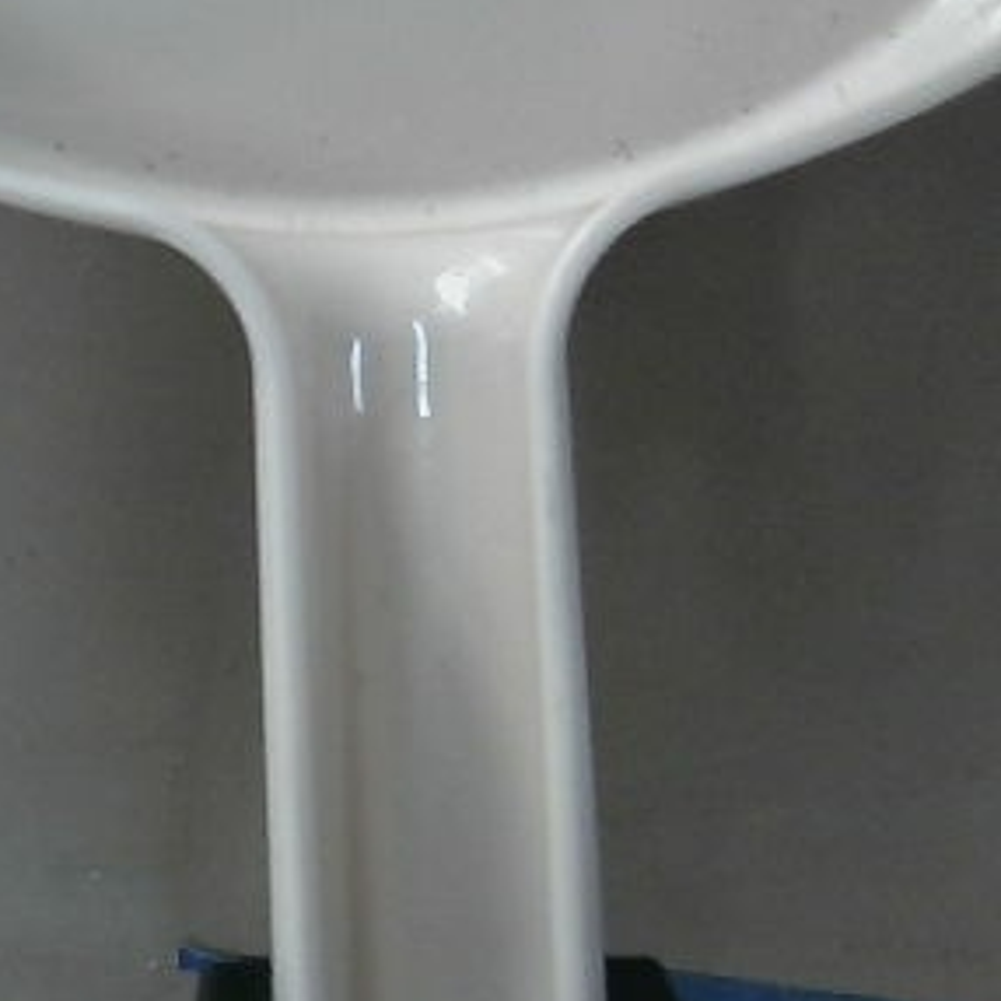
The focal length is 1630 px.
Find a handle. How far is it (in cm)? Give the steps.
Pixel: (435, 953)
Opposite edges: (267, 779), (585, 766)
Apparent span = sqrt((585 - 267)^2 + (779 - 766)^2) = 318 px
Actual span: about 3.0 cm
Depth = focal length * actual span / apparent span = 1630 * 3.0 / 318 = 15.4 cm
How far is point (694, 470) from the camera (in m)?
0.251
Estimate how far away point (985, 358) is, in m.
0.249
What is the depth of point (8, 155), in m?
0.188
